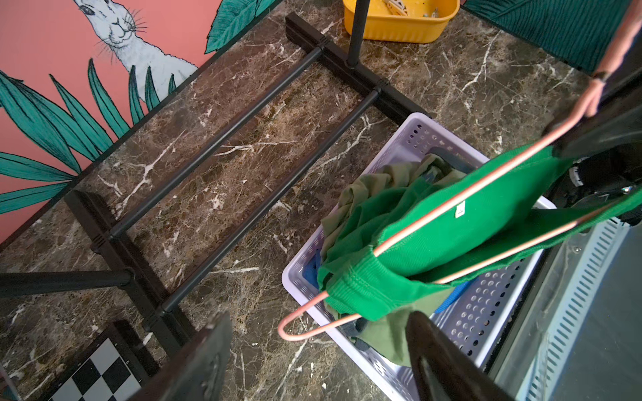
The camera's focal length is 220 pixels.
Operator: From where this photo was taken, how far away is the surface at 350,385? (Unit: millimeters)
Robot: About 342 millimeters from the camera.
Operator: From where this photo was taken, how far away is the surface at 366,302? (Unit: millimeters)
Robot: About 163 millimeters from the camera.
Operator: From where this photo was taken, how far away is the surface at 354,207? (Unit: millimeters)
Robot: About 303 millimeters from the camera.
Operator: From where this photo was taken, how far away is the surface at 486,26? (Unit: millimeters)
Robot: About 538 millimeters from the camera.
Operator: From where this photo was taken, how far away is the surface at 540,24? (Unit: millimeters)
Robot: About 541 millimeters from the camera.
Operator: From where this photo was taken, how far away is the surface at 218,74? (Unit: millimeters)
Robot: About 514 millimeters from the camera.
